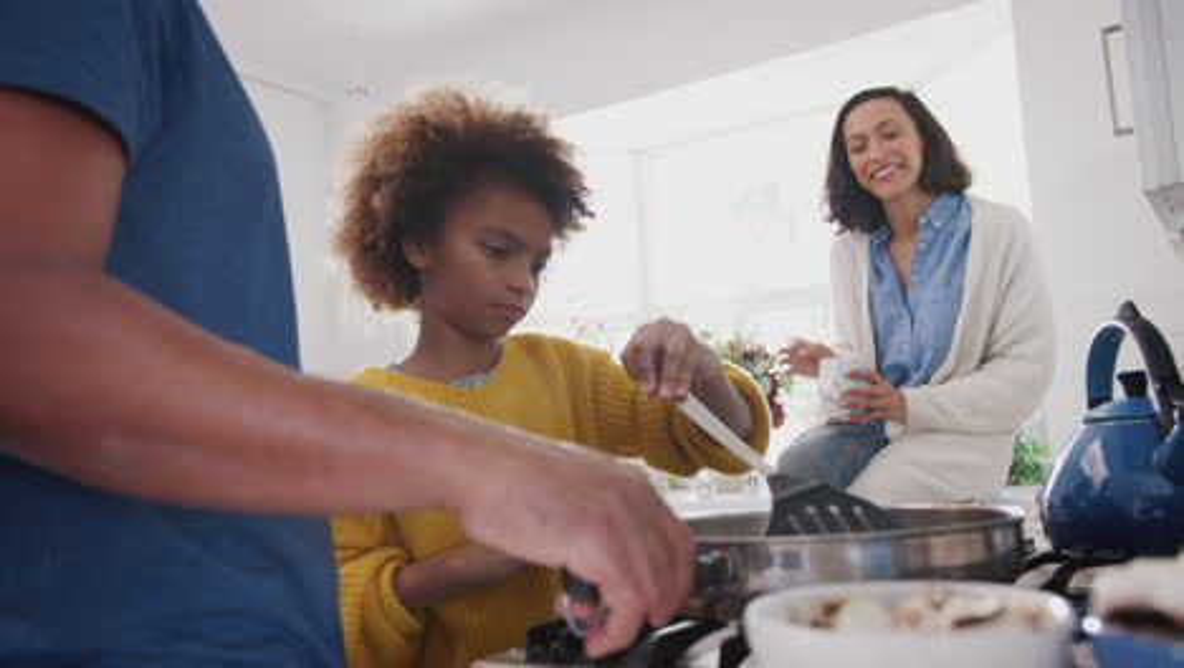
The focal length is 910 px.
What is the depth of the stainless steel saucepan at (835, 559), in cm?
52.4
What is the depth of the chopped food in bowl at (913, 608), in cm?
38.0
